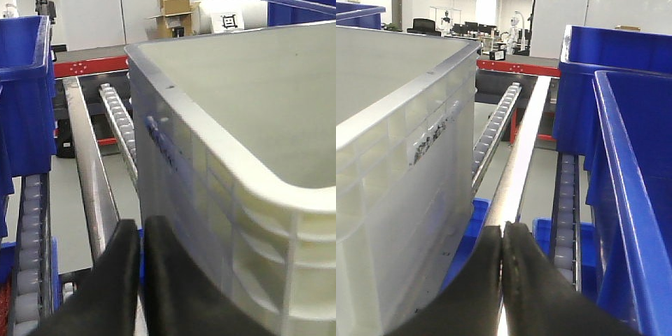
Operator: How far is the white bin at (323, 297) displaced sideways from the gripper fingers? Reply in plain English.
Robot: The sideways correction needed to align the end effector with the white bin at (323, 297) is 6.7 cm right.
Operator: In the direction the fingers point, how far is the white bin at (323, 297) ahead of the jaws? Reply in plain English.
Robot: To be level with the white bin at (323, 297), the gripper must still advance 2.2 cm.
